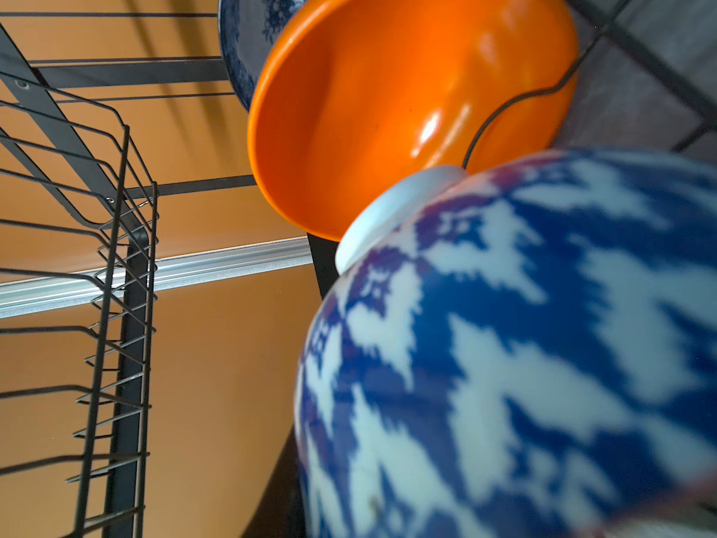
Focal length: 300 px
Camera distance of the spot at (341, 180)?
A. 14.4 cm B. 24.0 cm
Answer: A
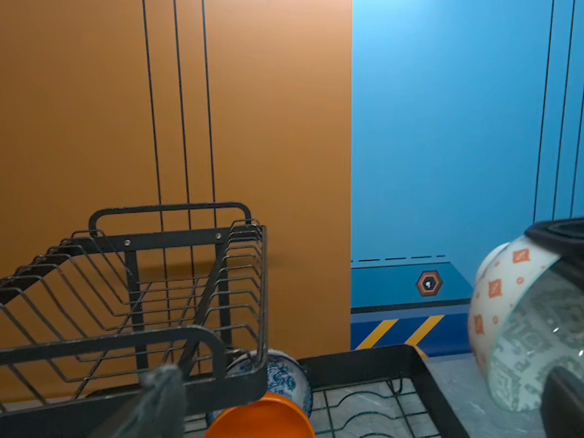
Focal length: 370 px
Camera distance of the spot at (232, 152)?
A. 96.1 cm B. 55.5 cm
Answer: B
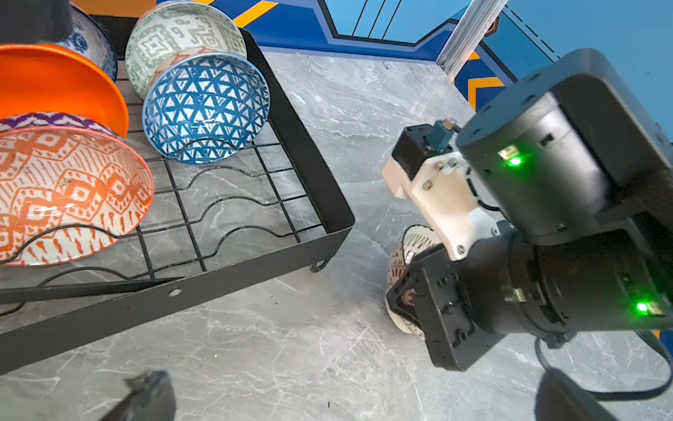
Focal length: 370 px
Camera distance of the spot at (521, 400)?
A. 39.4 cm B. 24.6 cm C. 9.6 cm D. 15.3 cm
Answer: A
